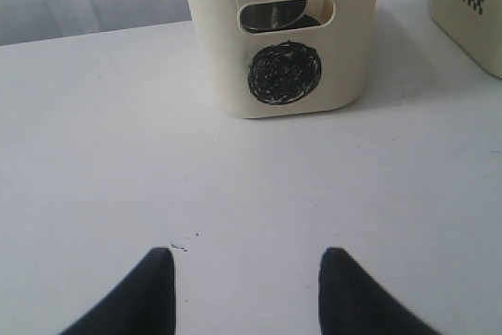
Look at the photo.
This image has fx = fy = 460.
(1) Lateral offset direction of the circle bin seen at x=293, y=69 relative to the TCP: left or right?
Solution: Right, no doubt.
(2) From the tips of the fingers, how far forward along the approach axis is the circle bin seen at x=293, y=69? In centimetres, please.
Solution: 28.6 centimetres ahead.
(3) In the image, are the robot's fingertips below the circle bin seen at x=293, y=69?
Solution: Yes.
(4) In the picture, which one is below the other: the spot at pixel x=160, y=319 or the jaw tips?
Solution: In the picture, the spot at pixel x=160, y=319 is below the jaw tips.
